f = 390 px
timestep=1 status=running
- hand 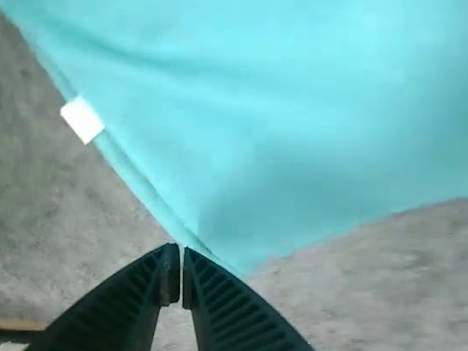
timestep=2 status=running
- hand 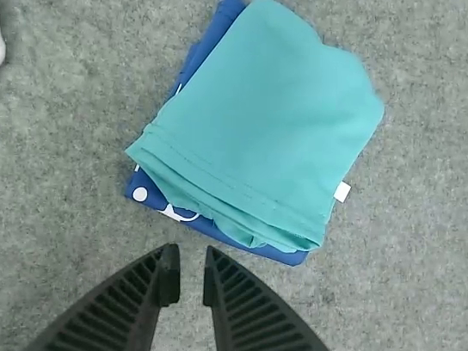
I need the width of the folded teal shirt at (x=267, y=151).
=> 5.6 inches.
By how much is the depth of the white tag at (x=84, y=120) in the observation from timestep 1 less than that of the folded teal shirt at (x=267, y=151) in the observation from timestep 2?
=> 4.5 inches.
